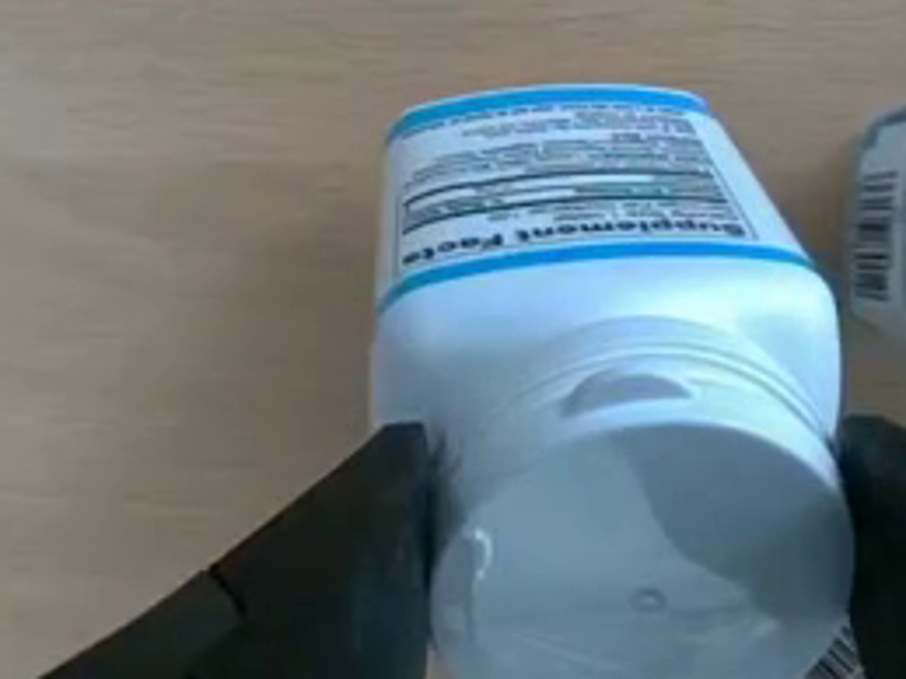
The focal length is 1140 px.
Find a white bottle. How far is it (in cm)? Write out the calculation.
Pixel: (603, 295)
Endpoints: (432, 428), (837, 401)
Apparent size = √((837 - 432)² + (428 - 401)²) = 406 px
Real size ≈ 4.0 cm
Depth = focal length × real size / apparent size = 1140 × 4.0 / 406 = 11.2 cm
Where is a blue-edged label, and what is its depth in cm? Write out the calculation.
Pixel: (564, 173)
Endpoints: (386, 204), (745, 169)
Apparent size = √((745 - 386)² + (204 - 169)²) = 361 px
Real size ≈ 4.2 cm
Depth = focal length × real size / apparent size = 1140 × 4.2 / 361 = 13.3 cm
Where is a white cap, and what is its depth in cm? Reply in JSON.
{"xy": [641, 516], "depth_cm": 9.5}
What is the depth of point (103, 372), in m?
0.17
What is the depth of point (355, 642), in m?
0.07
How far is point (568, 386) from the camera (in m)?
0.10
